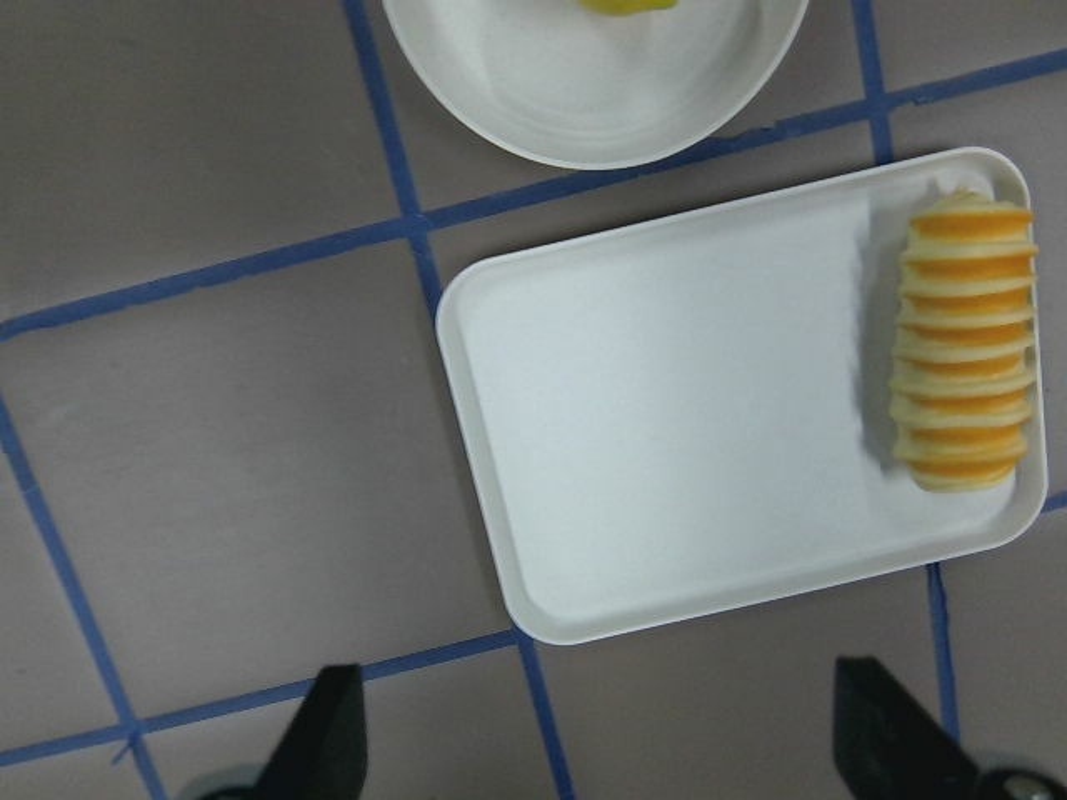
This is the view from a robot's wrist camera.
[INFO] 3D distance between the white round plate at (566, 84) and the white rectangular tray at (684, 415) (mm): 181
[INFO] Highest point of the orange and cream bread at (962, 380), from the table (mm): 46
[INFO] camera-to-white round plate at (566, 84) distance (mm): 378
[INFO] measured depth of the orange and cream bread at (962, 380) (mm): 384
